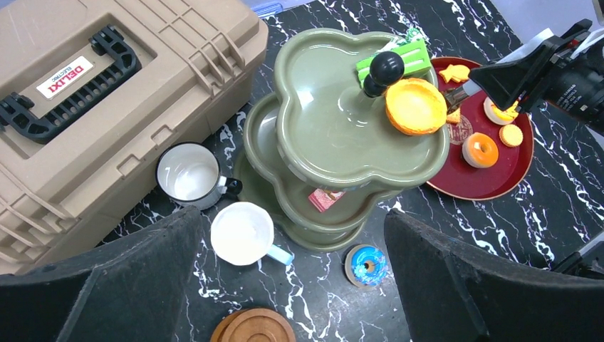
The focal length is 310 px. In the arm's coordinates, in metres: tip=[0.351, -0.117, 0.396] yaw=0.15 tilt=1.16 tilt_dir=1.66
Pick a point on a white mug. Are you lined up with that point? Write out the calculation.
White mug: at (191, 182)
Where the gripper would land if it went straight down: (261, 243)
Offset right in the picture ≈ -0.101 m
Offset up in the picture ≈ 0.085 m
Picture right, in the arm's axes = (cos(yaw), sin(yaw)) = (cos(0.15), sin(0.15)) = (0.989, 0.149)
Picture up, in the arm's axes = (-sin(yaw), cos(yaw)) = (-0.149, 0.989)
Move = offset right × picture right + offset up × picture up = -0.101 × (0.989, 0.149) + 0.085 × (-0.149, 0.989) = (-0.113, 0.069) m
Goal = tip + move = (0.351, -0.117) + (-0.113, 0.069) = (0.238, -0.048) m
Distance to move = √((-0.113)² + 0.069²) = 0.132 m
Lined up (within 0.02 m)? 0.132 ≥ 0.02, so no
